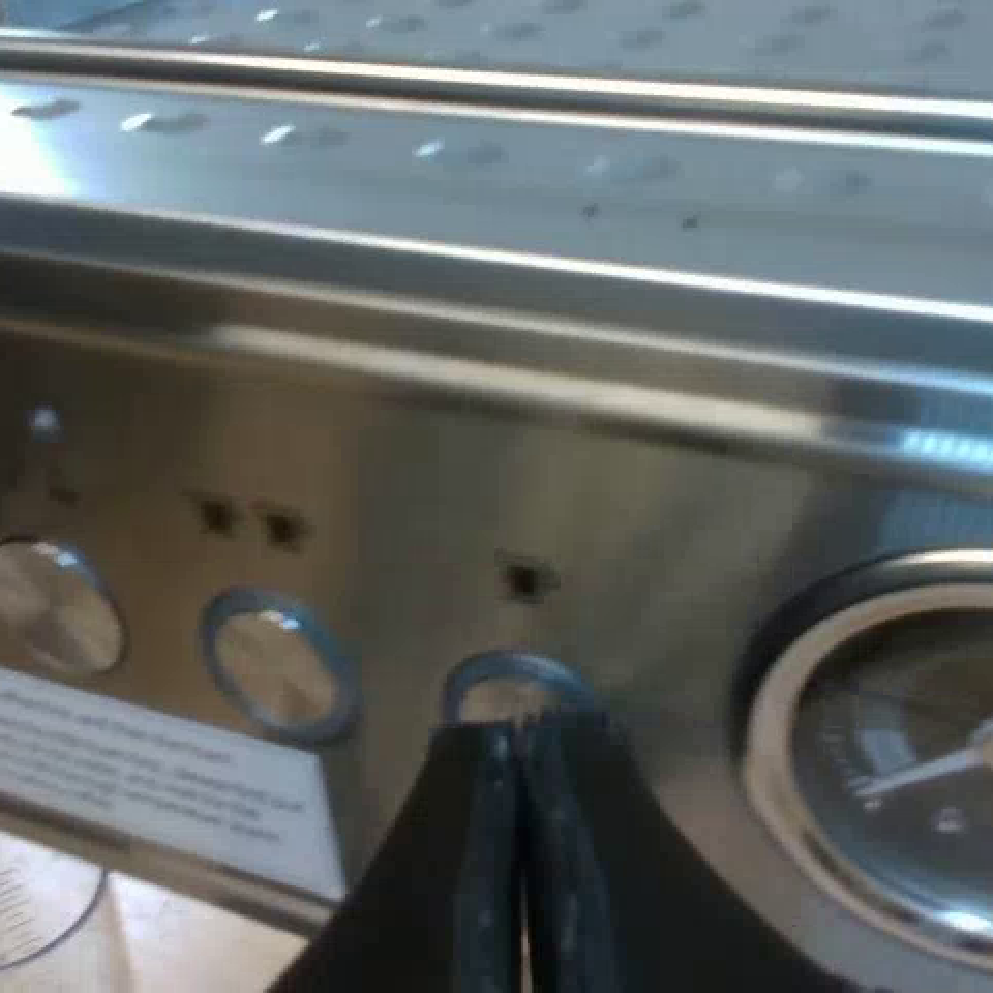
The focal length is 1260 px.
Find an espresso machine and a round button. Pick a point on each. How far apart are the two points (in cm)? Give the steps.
Espresso machine: at (373, 404), depth ~ 11.5 cm
Round button: at (42, 588), depth ~ 14.9 cm
Gap in the image plane ~ 4.6 cm
Depth gap = 14.9 - 11.5 = 3.4 cm
Total distance = sqrt(gap in the image plane**2 + depth gap**2) = sqrt(4.6**2 + 3.4**2) = 5.7 cm
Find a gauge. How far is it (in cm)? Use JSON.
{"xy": [952, 760], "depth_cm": 11.3}
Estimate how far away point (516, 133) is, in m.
0.129
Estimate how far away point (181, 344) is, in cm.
12.1
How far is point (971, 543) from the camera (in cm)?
9.9
